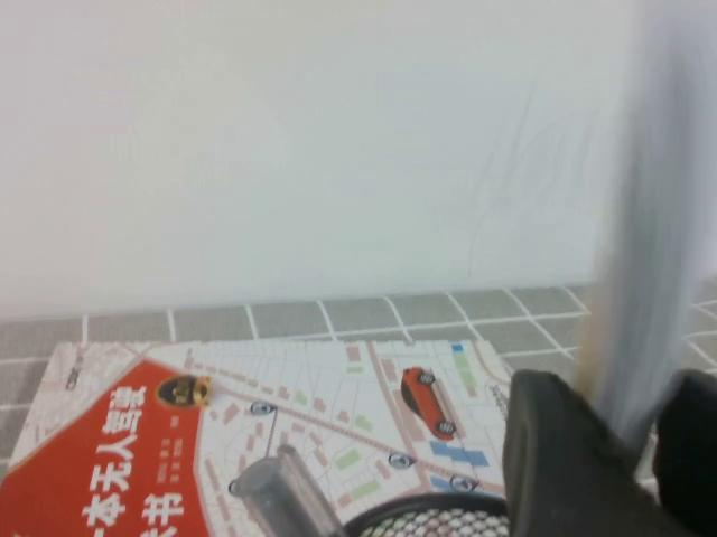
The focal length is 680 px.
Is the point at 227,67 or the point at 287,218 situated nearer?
the point at 227,67

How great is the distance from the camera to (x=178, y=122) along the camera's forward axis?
37.6cm

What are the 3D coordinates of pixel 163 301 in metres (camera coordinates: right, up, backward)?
(-0.118, -0.015, -0.428)

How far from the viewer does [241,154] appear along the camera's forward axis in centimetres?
39.5

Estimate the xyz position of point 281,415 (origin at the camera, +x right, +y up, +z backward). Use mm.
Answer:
(-35, -70, -342)

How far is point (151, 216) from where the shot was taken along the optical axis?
0.398 metres

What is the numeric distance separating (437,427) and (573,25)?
255 mm

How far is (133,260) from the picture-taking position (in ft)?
1.340

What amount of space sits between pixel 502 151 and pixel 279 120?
0.151m

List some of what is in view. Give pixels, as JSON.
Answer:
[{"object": "pen", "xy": [655, 235]}]

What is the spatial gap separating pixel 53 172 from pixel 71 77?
5.3 centimetres

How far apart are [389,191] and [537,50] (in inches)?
4.84

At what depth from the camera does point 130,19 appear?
0.343m

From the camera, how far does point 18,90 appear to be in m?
0.344

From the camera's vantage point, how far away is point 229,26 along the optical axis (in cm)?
35.8

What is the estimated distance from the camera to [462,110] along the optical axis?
1.385ft

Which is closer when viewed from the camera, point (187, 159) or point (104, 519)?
point (104, 519)

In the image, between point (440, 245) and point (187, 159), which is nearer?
point (187, 159)
